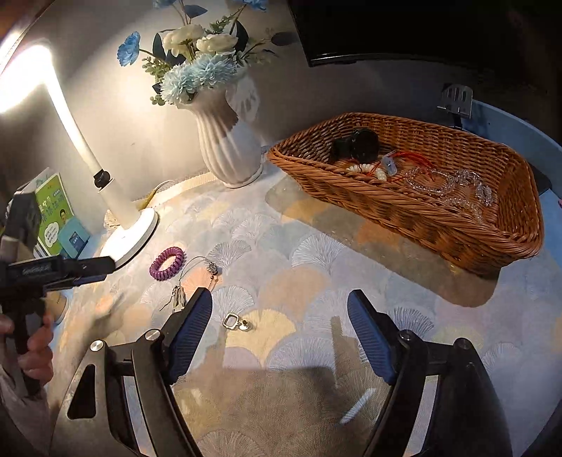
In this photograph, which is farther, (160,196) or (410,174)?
(160,196)

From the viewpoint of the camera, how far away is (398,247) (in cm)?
17.3

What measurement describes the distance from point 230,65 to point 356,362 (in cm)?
33.0

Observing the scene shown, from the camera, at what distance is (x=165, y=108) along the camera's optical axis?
0.344 m

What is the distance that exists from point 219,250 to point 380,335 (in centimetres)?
20.7

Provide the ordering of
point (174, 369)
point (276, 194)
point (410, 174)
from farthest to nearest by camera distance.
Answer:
point (276, 194)
point (410, 174)
point (174, 369)

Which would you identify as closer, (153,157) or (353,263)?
(353,263)

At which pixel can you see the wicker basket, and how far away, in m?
(403,207), 0.128 m

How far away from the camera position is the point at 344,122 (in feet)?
0.970

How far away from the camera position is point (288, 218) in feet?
0.823

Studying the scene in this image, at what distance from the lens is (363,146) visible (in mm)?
241

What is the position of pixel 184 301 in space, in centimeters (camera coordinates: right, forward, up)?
(-10.1, 20.3, -7.0)

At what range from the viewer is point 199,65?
7.60 inches

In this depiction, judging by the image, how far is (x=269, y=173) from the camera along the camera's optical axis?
0.349 metres

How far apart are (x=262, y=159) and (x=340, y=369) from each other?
35.8 cm

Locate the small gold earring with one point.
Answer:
(236, 322)

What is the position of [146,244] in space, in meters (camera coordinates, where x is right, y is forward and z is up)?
(-0.231, 0.319, -0.016)

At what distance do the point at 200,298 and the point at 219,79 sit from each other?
9.87 inches

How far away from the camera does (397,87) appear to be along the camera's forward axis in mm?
335
